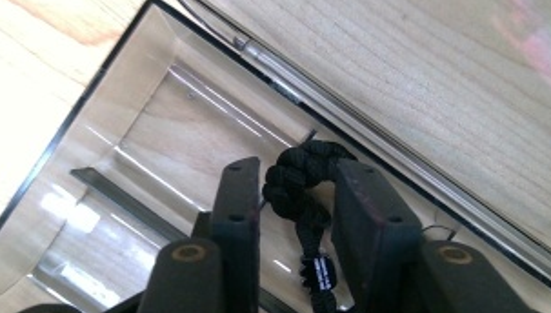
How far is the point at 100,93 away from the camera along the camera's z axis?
11.9 centimetres

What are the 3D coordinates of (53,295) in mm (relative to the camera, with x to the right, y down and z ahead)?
(-91, 57, 157)

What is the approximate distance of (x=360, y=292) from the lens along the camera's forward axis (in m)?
0.080

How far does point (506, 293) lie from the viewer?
0.060 meters

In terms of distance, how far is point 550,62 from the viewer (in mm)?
161

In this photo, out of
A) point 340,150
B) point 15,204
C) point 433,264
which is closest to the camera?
point 433,264

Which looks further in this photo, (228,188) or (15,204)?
(15,204)

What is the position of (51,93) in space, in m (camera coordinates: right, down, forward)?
(-0.089, -0.025, 0.156)

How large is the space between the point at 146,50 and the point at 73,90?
0.144 ft

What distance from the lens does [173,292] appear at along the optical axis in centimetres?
5.9

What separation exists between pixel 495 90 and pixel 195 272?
0.146 meters

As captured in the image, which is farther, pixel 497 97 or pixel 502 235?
pixel 497 97

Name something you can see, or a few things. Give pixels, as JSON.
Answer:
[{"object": "clear compartment box", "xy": [51, 186]}, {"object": "black braided cord", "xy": [299, 171]}]

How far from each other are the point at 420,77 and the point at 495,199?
5.8cm

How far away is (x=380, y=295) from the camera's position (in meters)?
0.076

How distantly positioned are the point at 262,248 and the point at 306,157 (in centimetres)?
4.4

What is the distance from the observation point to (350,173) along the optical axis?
96mm

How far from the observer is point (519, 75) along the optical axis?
16.0 centimetres
